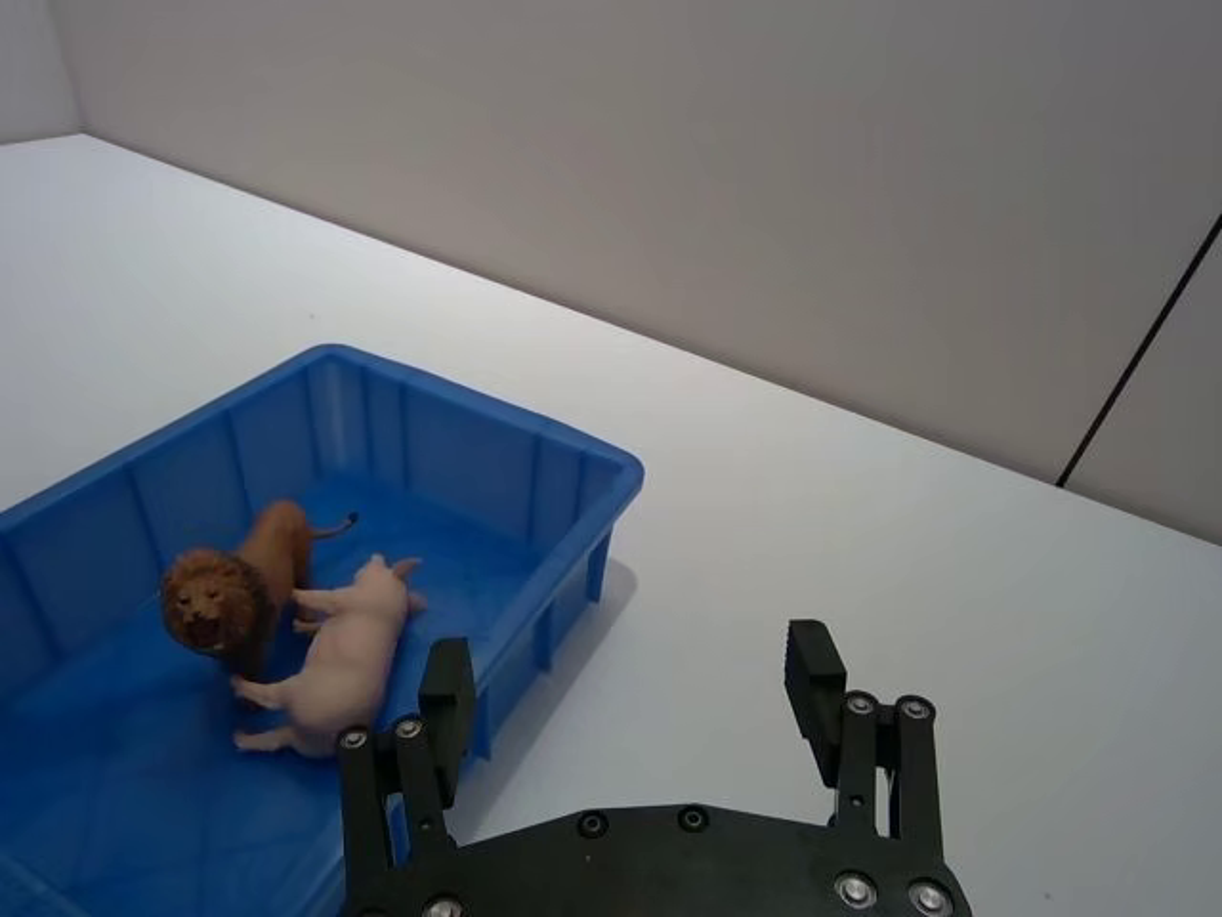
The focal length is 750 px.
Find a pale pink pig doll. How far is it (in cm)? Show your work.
Location: (337, 692)
Edge pixels: (267, 749), (403, 559)
Span in pixels = sqrt((403 - 267)^2 + (749 - 559)^2) = 234 px
True span: about 9.0 cm
Distance from the camera = focal length * true span / span in pixels = 750 * 9.0 / 234 = 28.8 cm
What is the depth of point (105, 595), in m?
0.295
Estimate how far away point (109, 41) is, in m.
0.691
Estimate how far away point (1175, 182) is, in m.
0.391
